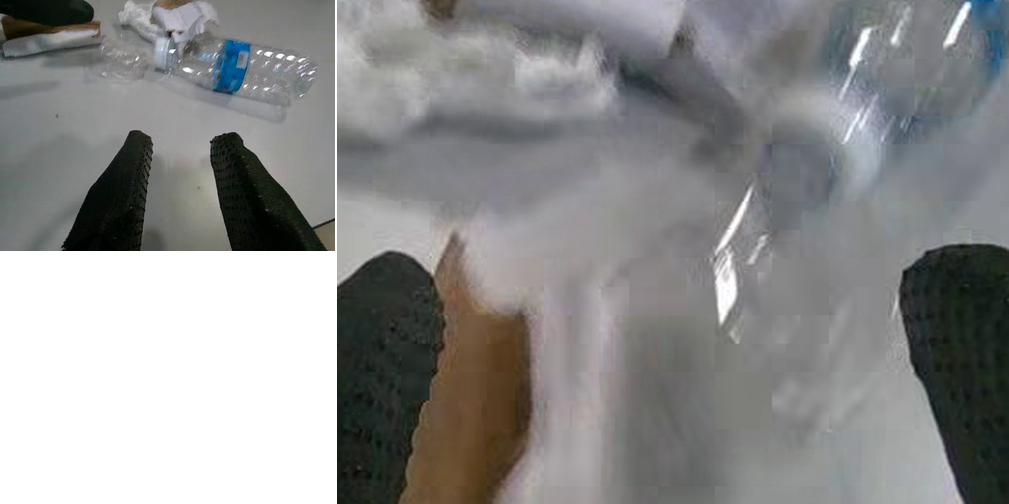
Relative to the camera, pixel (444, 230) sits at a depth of 6.1 inches.
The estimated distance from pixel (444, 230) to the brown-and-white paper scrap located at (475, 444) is 2.0 inches.
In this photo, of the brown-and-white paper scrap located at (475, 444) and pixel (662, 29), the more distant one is pixel (662, 29).
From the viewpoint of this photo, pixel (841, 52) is 8.1 inches away.
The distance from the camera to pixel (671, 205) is 7.2 inches.
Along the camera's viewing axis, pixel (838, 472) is 5.8 inches out.
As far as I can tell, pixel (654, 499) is 5.2 inches from the camera.
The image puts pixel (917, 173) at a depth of 8.8 inches.
